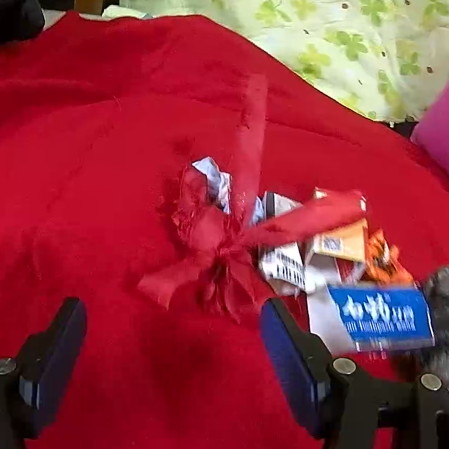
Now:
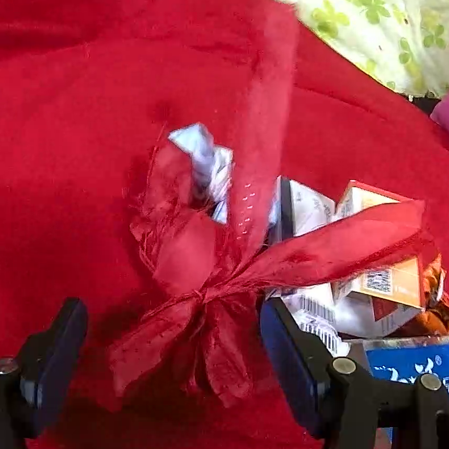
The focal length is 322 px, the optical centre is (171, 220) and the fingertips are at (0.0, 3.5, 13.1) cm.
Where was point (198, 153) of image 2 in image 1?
[210, 175]
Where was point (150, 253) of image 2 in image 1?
[185, 231]
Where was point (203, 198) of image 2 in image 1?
[214, 202]
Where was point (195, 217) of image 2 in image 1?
[210, 209]
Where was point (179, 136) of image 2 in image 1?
[197, 164]
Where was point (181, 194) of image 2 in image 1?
[201, 197]
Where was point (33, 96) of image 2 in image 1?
[85, 138]
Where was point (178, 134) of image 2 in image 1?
[196, 163]
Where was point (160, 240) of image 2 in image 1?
[190, 223]
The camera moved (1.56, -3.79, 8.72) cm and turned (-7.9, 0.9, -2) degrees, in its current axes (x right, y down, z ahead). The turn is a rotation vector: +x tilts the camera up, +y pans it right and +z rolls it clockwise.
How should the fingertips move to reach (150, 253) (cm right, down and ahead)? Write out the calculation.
In image 1: (185, 231)
Lens distortion: small
Without the rotation = (185, 231) rotated by (7.9, -0.9, 2) degrees = (180, 187)
Shift in y = 187 - 253 = -66 px
Pixels from centre = 187 - 220 = -33 px
Depth = (focal length * move down - pixels from centre * move ahead) / shift = (322 * (-3.79) - (-33) * 8.72) / (-66) = (-1220.38 - (-287.76)) / (-66) = -932.62 / (-66) = 14.1 cm
Right of the camera = (x - centre x) * depth / focal length = (150 - 171) * 14.1 / 322 = -0.9 cm
Down from the camera = (y - centre y) * depth / focal length = (253 - 220) * 14.1 / 322 = 1.4 cm
Offset = (right, down, depth) - fingertips = (-0.9, 1.4, 14.1) - (0.0, 3.5, 13.1) = (-0.9, -2.1, 1.0) cm
Between the fingers? no
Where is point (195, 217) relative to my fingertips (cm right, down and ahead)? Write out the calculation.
In image 1: (210, 209)
Lens distortion: small
Without the rotation = (210, 209) rotated by (7.9, -0.9, 2) degrees = (207, 165)
Shift in y = 165 - 217 = -52 px
Pixels from centre = 165 - 220 = -55 px
Depth = (focal length * move down - pixels from centre * move ahead) / shift = (322 * (-3.79) - (-55) * 8.72) / (-52) = (-1220.38 - (-479.6)) / (-52) = -740.78 / (-52) = 14.2 cm
Right of the camera = (x - centre x) * depth / focal length = (195 - 171) * 14.2 / 322 = 1.1 cm
Down from the camera = (y - centre y) * depth / focal length = (217 - 220) * 14.2 / 322 = -0.1 cm
Offset = (right, down, depth) - fingertips = (1.1, -0.1, 14.2) - (0.0, 3.5, 13.1) = (1.1, -3.6, 1.1) cm
Between the fingers? no
